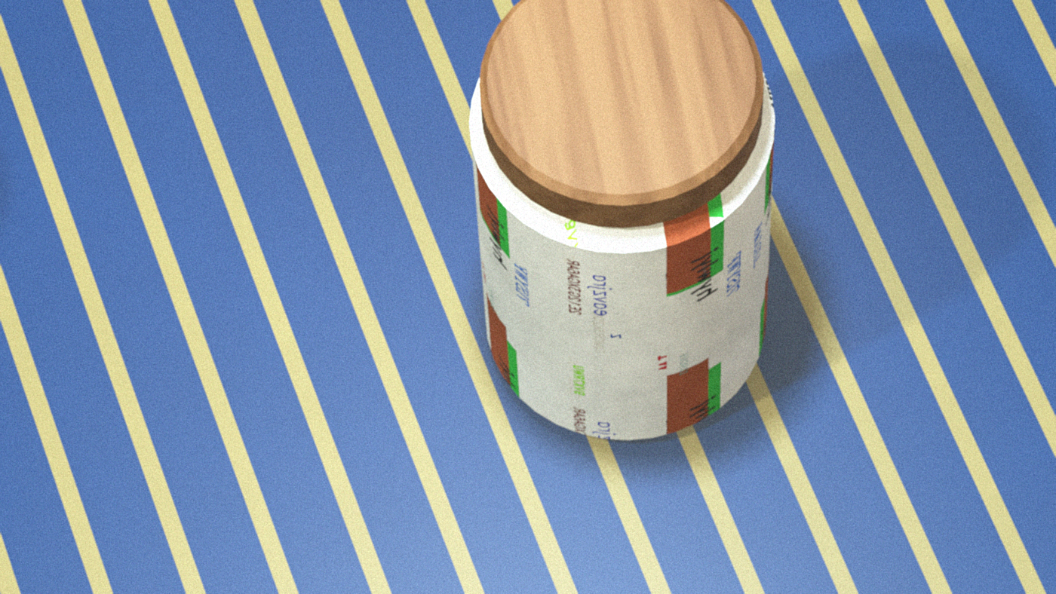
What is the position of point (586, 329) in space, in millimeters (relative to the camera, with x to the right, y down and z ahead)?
(15, 8, 1069)

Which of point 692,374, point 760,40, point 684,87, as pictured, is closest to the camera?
point 684,87

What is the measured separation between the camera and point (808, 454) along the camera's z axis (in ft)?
3.69

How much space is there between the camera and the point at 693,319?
107.0 cm

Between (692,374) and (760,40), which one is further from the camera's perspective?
(760,40)

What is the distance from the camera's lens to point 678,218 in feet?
3.38

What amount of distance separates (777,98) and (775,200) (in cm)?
3.4

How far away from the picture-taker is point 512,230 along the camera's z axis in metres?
1.05

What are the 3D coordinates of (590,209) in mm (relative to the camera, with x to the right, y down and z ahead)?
(15, -22, 1020)

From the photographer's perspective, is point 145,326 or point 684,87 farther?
point 145,326

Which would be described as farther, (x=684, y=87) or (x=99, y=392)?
(x=99, y=392)

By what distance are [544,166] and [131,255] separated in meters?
0.18

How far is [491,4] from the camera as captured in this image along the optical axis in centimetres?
119.7

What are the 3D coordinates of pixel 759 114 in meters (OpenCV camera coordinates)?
(0.057, -0.045, 1.031)

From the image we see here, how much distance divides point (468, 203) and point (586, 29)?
0.443ft

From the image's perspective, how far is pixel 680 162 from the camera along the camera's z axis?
40.16 inches

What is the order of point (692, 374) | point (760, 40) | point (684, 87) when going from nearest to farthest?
1. point (684, 87)
2. point (692, 374)
3. point (760, 40)

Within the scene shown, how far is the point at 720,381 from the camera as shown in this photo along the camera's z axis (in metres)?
1.11

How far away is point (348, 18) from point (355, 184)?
5.6 centimetres

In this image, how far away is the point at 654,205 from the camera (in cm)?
101.9

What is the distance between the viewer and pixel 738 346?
1.10m

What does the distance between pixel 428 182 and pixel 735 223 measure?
0.491 feet

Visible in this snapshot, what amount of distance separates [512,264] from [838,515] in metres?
0.12
